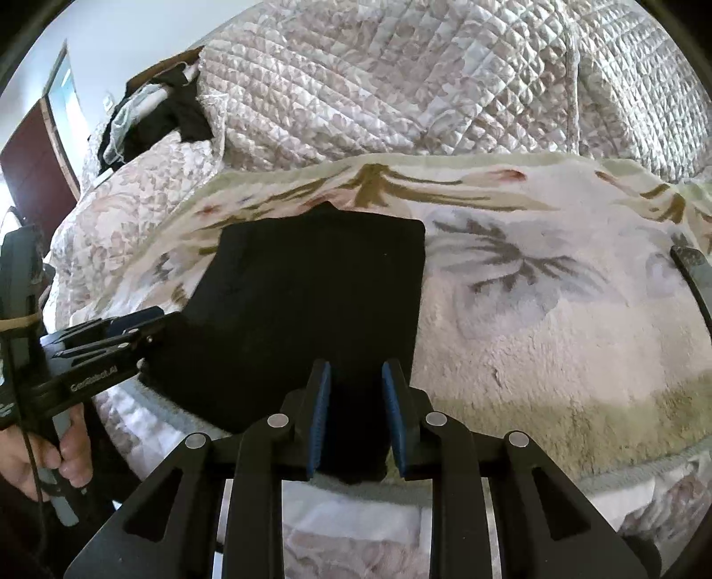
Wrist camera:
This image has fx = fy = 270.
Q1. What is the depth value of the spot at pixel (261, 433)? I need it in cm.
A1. About 6.9cm.

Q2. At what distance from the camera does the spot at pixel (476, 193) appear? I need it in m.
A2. I'd estimate 0.293m.

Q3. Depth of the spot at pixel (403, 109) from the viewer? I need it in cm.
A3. Looks like 41.5cm.

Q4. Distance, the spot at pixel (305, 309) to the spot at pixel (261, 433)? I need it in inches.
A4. Just about 4.4in.

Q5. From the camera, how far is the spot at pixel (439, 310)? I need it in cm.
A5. About 17.8cm from the camera.

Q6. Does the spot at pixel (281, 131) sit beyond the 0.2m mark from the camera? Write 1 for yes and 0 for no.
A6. 1

